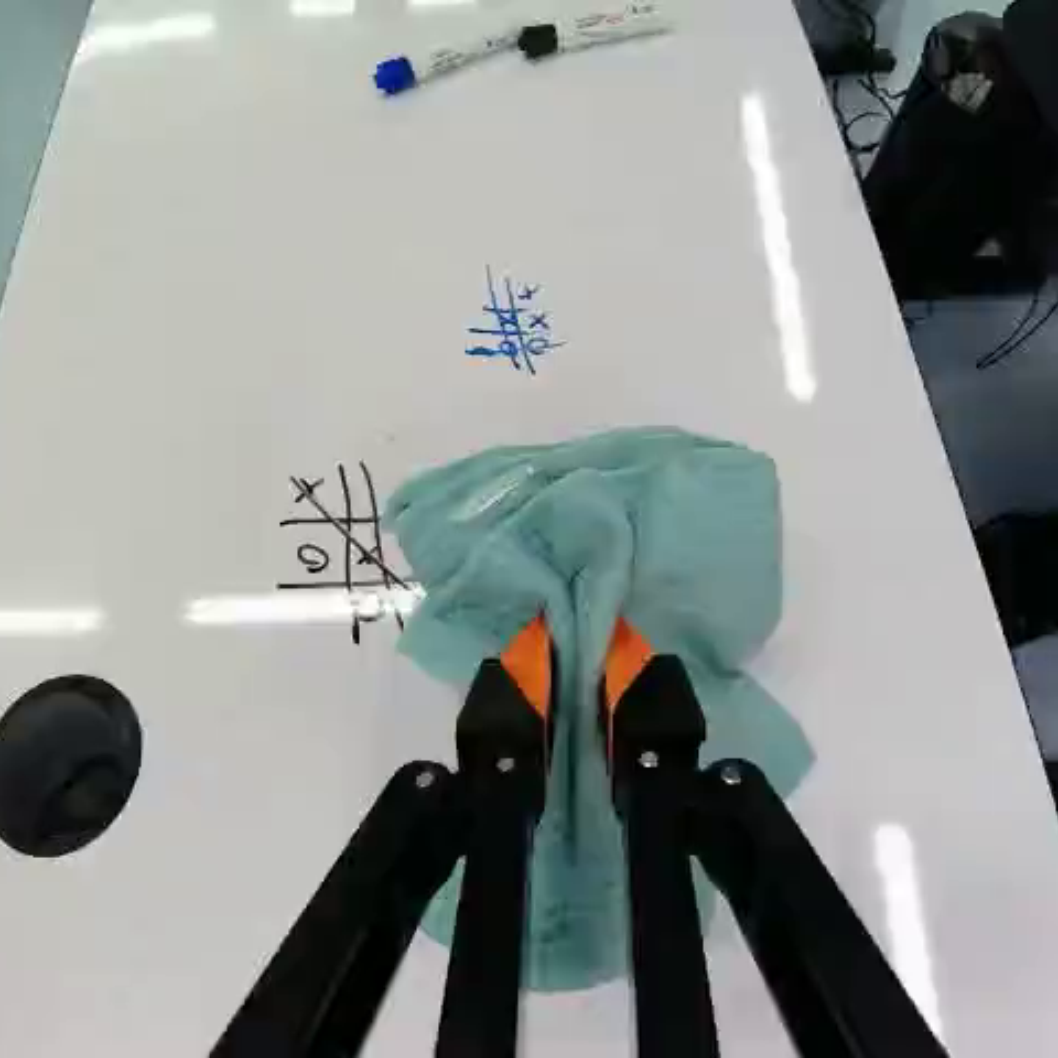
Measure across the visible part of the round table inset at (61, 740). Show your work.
Physical span ≈ 9.1 cm
Edges: (61, 677), (61, 856)
Span in pixels = 856 - 677 = 179 px
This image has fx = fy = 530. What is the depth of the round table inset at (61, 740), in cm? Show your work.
Depth = focal length * physical span / span in pixels = 530 * 9.1 / 179 = 26.9 cm
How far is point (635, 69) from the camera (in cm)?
39.9
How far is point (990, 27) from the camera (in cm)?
91.8
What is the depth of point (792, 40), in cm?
40.5
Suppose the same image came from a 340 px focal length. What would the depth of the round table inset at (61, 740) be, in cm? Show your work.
Depth = focal length * physical span / span in pixels = 340 * 9.1 / 179 = 17.3 cm
